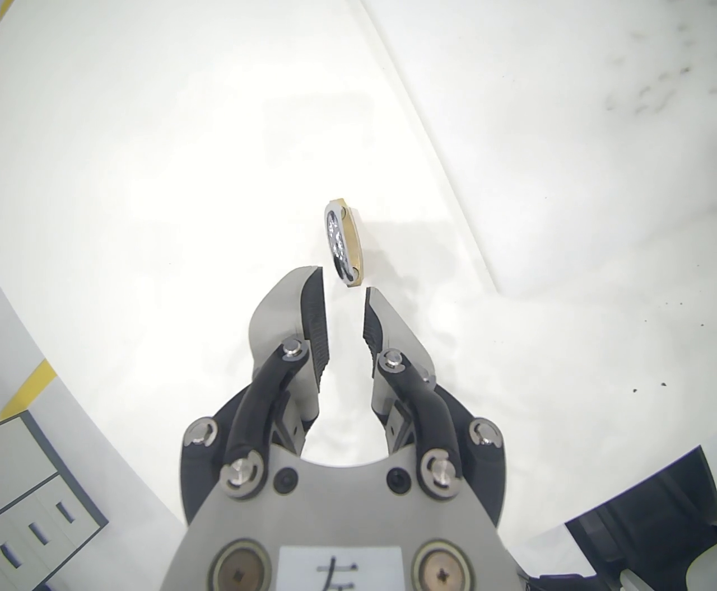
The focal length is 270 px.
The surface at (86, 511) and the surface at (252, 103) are 215 cm apart.
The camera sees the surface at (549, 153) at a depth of 14 cm.
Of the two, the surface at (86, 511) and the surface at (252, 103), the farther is the surface at (86, 511).
